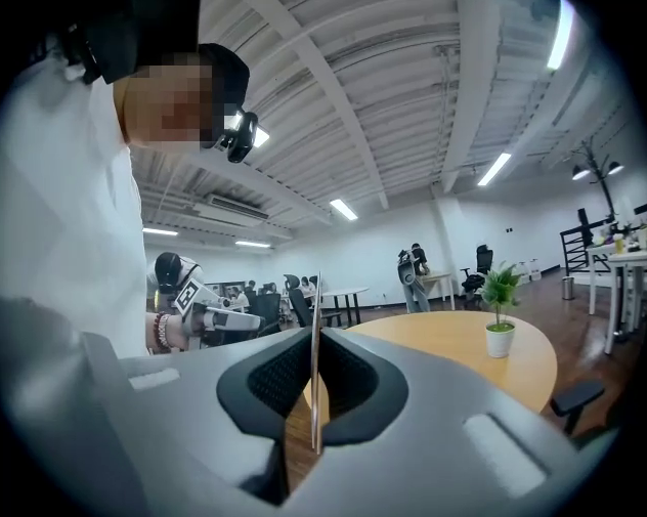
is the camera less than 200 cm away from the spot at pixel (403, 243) no
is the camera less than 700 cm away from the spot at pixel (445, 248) yes
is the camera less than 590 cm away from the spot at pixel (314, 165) yes
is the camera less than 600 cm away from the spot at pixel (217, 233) yes
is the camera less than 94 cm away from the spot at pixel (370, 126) no
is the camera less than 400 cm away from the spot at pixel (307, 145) yes
